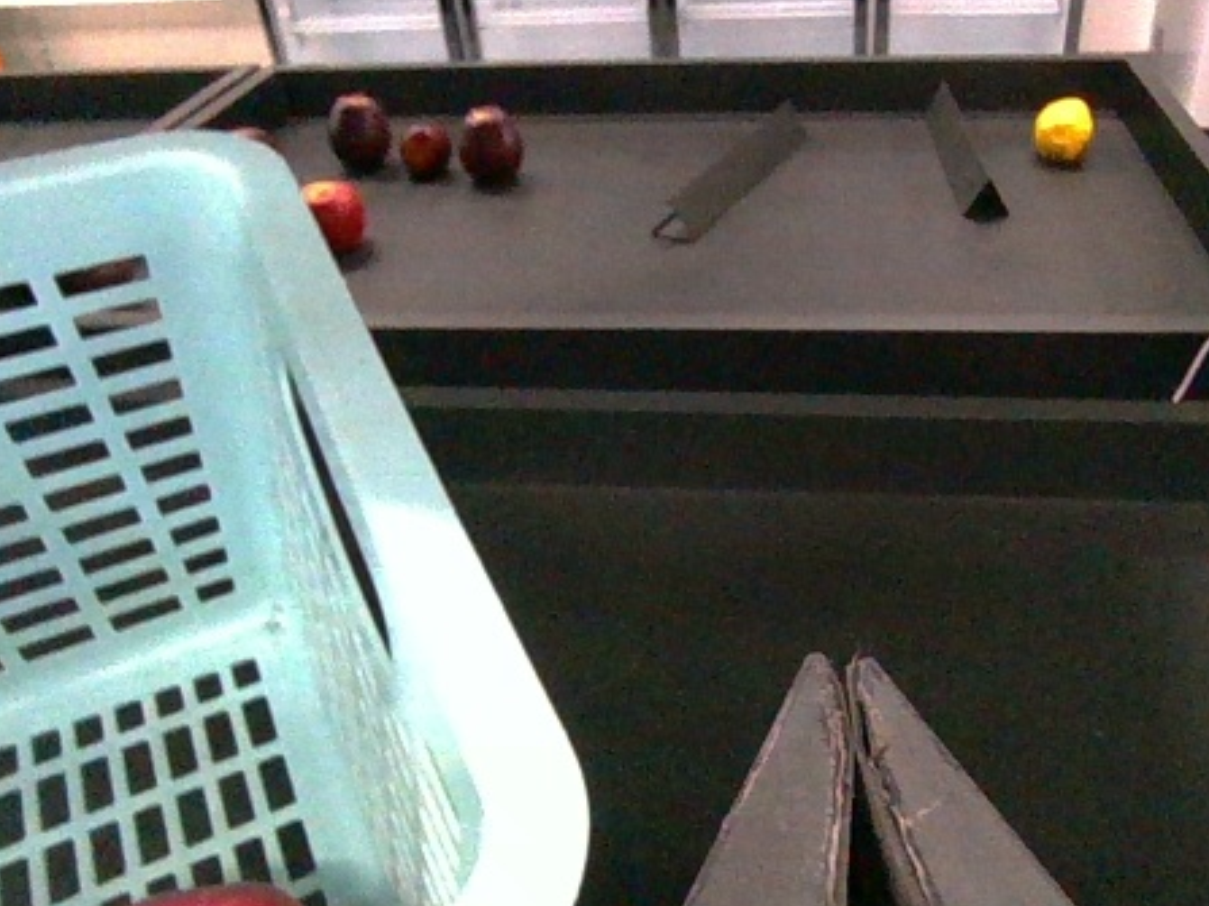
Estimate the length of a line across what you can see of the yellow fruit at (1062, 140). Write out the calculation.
Real span ≈ 8.0 cm
Edge pixels: (1062, 98), (1062, 169)
Apparent span = 169 − 98 = 71 px
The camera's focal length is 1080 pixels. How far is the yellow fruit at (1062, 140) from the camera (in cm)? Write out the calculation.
Distance from the camera = focal length × real span / apparent span = 1080 × 8.0 / 71 = 121.7 cm
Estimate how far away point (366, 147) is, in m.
1.288
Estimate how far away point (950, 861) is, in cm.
7.1
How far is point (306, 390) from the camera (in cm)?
24.7
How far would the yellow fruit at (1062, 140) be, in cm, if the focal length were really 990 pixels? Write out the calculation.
Distance from the camera = focal length × real span / apparent span = 990 × 8.0 / 71 = 111.5 cm
